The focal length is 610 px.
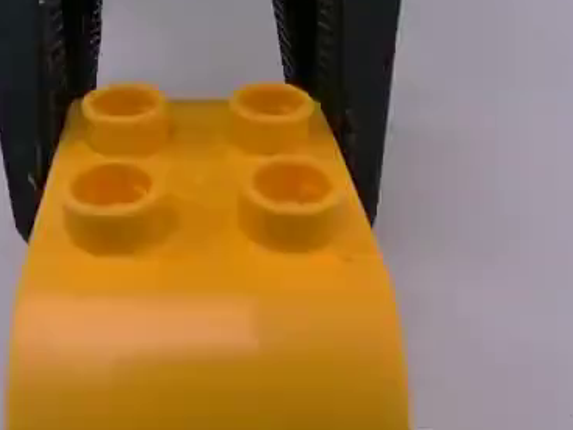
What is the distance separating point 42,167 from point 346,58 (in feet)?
0.13

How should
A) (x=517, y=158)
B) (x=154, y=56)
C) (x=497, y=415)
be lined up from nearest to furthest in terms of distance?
(x=497, y=415), (x=517, y=158), (x=154, y=56)

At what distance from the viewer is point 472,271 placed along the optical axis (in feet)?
0.48

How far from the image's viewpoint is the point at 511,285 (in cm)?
14.3

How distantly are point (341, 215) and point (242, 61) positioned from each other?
0.500 ft

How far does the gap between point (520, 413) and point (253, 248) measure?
8.2 centimetres

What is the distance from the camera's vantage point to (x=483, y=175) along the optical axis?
0.17 metres

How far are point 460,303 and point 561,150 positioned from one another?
0.231 feet

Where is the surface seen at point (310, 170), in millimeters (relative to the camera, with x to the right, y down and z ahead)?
(2, -5, 68)

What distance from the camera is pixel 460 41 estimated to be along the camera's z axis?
0.23 m

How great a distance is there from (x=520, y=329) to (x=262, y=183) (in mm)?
89

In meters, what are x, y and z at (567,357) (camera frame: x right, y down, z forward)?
(0.057, 0.029, 0.130)

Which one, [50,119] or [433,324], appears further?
[433,324]

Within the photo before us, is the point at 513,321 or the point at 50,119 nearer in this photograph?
the point at 50,119

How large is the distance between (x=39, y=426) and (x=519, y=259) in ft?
0.41

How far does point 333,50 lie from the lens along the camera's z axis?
0.08m

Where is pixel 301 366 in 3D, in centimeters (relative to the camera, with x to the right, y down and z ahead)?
(0.1, 1.4, 5.4)

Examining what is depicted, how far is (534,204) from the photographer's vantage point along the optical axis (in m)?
0.16

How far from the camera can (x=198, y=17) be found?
0.23 m

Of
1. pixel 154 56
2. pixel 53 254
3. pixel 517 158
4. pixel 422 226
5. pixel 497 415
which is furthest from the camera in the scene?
pixel 154 56

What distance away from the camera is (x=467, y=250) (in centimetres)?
15.0

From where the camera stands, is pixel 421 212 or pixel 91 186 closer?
pixel 91 186

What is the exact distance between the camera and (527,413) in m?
0.12
